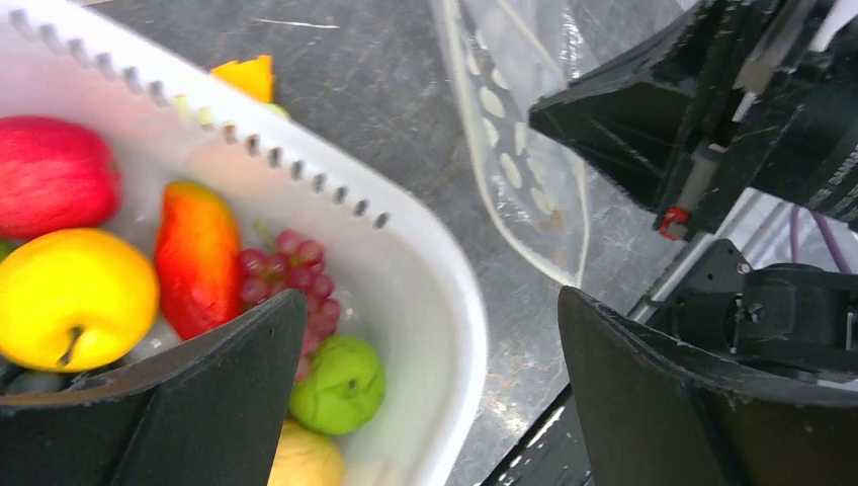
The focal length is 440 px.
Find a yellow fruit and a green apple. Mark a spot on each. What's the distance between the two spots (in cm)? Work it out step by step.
Yellow fruit: at (79, 278), depth ≈ 22.8 cm
Green apple: at (338, 397), depth ≈ 26.8 cm
Difference in the image plane ≈ 14.9 cm
Depth difference = 26.8 - 22.8 = 4.0 cm
Distance = √(difference in the image plane² + depth difference²) = √(14.9² + 4.0²) = 15.4 cm
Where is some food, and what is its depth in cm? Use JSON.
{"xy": [197, 247], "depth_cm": 27.5}
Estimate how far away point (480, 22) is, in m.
0.41
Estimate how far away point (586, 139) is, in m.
0.21
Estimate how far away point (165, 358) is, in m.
0.09
